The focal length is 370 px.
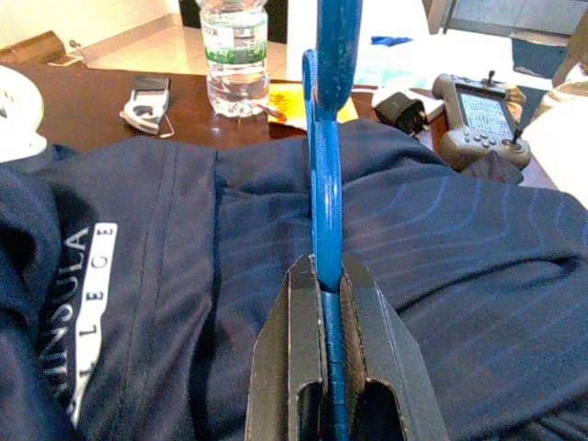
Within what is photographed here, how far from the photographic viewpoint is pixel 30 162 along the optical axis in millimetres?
206

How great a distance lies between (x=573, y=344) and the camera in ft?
0.533

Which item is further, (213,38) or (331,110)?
(213,38)

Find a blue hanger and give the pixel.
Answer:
(325,138)

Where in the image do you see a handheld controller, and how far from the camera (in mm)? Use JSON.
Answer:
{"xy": [478, 115], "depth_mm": 442}

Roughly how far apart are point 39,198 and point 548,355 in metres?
0.231

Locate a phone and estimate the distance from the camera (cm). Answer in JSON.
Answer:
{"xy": [147, 93], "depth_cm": 47.8}

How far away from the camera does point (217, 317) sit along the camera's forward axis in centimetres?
17.1

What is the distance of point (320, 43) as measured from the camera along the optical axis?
7.4 centimetres

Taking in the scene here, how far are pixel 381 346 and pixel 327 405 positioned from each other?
1.6cm

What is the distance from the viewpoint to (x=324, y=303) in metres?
0.088

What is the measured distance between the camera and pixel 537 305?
0.178 metres

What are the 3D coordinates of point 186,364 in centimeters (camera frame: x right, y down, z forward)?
(-4.4, 5.8, 15.0)

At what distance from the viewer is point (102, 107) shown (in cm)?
47.8

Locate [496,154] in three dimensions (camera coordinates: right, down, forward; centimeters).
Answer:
(20.2, -6.5, 37.2)

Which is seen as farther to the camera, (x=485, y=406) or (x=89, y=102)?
(x=89, y=102)

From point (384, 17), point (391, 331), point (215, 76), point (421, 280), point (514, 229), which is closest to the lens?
point (391, 331)

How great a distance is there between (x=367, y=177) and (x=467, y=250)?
0.235 feet

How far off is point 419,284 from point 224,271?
96mm

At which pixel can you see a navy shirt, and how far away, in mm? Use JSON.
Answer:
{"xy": [458, 267], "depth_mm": 189}

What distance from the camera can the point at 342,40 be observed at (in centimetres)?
7.1
